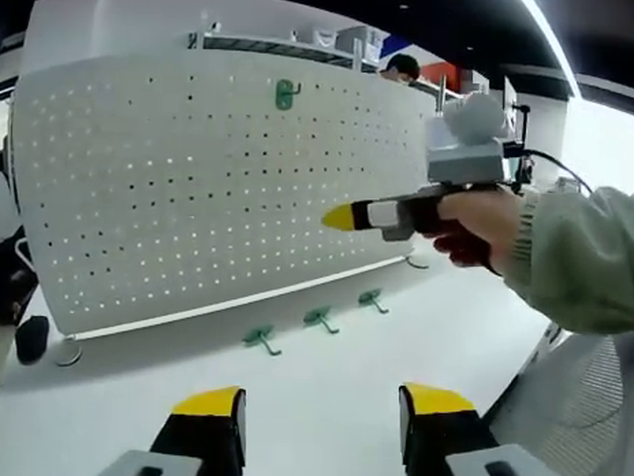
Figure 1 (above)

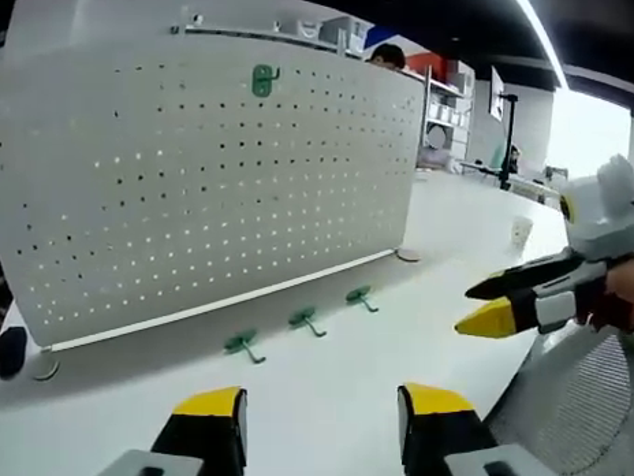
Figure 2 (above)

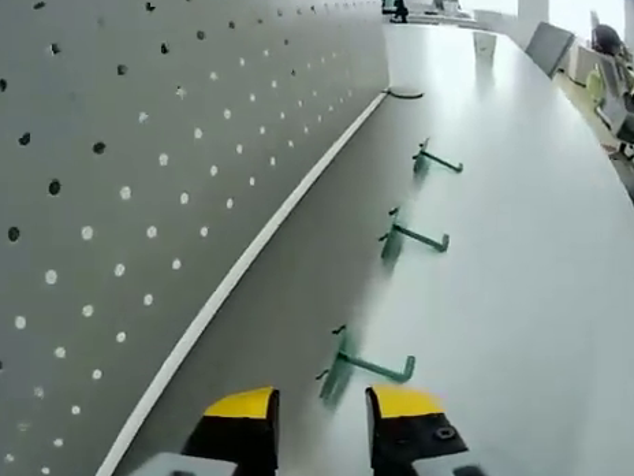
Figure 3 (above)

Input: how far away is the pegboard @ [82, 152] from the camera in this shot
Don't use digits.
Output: nine centimetres
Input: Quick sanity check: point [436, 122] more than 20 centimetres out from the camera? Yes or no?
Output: yes
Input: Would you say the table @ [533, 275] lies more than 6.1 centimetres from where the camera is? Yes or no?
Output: yes
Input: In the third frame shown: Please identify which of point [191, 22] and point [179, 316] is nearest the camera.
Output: point [191, 22]
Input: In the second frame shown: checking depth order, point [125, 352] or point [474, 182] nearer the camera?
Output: point [125, 352]
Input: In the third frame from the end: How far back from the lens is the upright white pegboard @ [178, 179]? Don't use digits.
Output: thirty-three centimetres
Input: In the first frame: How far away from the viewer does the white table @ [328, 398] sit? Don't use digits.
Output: twenty-eight centimetres
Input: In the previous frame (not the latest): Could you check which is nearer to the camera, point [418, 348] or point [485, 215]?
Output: point [418, 348]
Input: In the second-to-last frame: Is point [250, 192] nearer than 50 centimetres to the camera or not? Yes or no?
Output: yes
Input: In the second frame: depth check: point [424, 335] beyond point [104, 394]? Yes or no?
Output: yes
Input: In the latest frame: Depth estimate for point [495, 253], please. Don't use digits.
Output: seventeen centimetres
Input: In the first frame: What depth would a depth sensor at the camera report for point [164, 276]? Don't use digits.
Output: thirty-six centimetres
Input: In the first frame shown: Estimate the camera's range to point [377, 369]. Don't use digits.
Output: thirty-three centimetres
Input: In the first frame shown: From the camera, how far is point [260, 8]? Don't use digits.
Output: two hundred twenty-six centimetres
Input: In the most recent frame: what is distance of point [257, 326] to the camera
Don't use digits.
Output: seventeen centimetres
